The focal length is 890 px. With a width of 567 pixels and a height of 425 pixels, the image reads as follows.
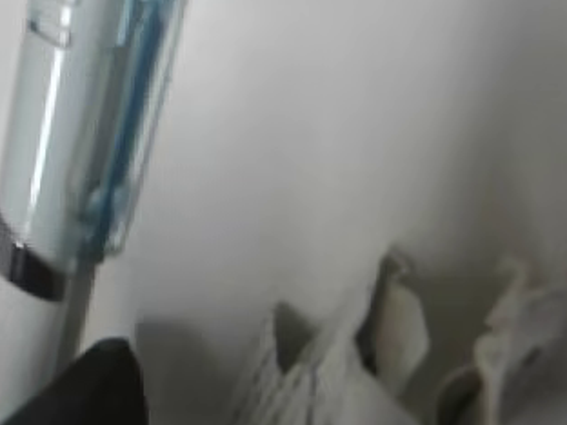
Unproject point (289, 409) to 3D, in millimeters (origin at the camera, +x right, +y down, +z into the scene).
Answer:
(1, 22, 100)

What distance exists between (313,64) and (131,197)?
0.098 feet

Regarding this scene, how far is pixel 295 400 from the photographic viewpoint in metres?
0.10

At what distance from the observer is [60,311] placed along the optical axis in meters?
0.12

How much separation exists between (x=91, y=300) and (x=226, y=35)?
1.63 inches

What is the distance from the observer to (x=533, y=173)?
11.6 cm

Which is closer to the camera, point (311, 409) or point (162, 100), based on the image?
point (311, 409)

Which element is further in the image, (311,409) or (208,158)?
(208,158)

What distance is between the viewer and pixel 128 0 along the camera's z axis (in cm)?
10.8

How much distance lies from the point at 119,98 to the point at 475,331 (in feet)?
0.19

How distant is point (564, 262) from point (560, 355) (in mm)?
15

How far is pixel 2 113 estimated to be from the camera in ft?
0.39

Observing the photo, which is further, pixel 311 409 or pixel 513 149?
pixel 513 149

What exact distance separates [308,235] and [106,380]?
0.106ft

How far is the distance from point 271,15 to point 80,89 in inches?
0.98

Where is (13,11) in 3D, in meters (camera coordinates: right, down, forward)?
(-0.033, -0.025, 0.114)

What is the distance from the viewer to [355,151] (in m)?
0.12

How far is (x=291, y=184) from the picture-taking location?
0.12 metres

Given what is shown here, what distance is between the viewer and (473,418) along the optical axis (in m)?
0.09

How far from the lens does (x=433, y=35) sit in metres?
0.11

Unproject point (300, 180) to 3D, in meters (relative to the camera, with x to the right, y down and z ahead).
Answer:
(0.002, -0.004, 0.119)
